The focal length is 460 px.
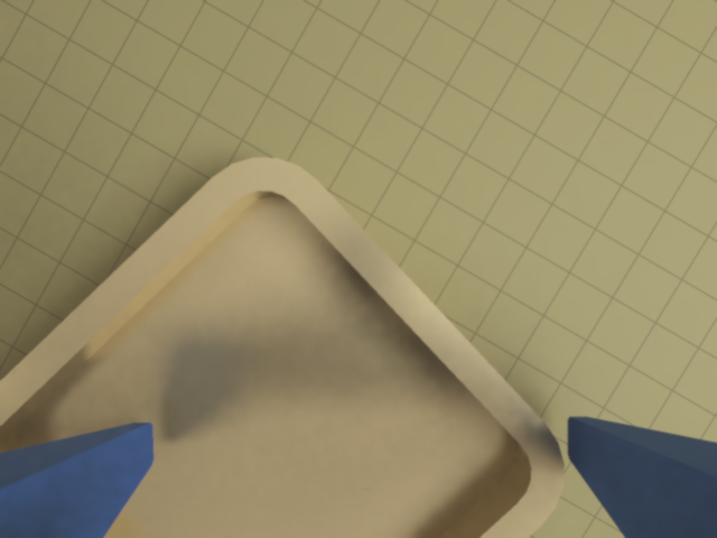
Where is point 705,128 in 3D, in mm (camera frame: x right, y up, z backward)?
(88, 36, -117)

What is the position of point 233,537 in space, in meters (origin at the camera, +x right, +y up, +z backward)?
(-0.032, -0.069, -0.118)

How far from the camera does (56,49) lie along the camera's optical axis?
11.8 centimetres

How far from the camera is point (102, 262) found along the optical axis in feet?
0.39

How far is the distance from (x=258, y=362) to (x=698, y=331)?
11.3cm

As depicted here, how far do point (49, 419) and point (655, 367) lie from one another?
0.16 m

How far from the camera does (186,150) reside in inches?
4.67

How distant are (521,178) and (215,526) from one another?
11.8cm

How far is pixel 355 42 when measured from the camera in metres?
0.12

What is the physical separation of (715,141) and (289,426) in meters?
0.13

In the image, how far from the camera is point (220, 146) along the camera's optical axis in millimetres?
118

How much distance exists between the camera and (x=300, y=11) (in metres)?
0.12

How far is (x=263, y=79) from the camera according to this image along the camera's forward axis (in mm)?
118

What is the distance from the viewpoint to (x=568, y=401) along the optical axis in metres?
0.12
